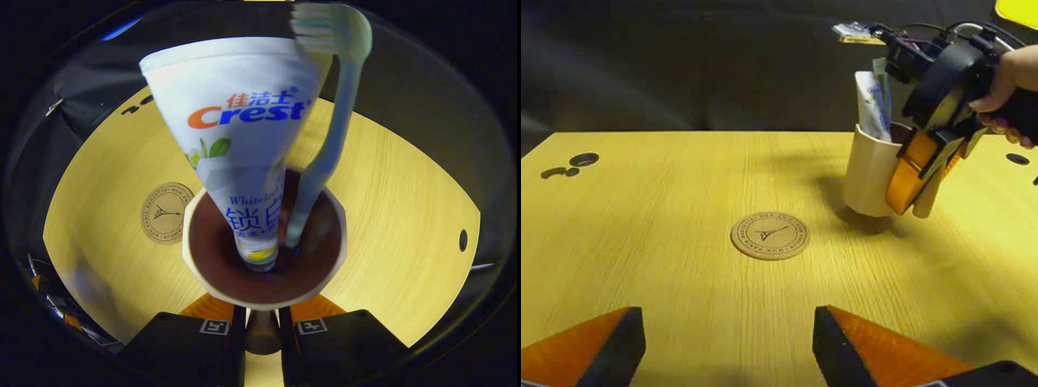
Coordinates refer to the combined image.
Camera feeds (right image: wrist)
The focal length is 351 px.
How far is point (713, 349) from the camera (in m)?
0.237
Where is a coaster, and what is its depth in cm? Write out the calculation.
Location: (768, 235)
Edges: (731, 239), (810, 233)
Size in the image = √((810 - 731)² + (239 - 233)²) = 79 px
Real size ≈ 8.6 cm
Depth = focal length × real size / size in the image = 351 × 8.6 / 79 = 38.2 cm
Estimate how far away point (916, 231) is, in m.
0.359
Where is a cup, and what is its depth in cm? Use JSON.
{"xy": [870, 171], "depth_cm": 35.6}
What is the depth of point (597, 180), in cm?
49.3
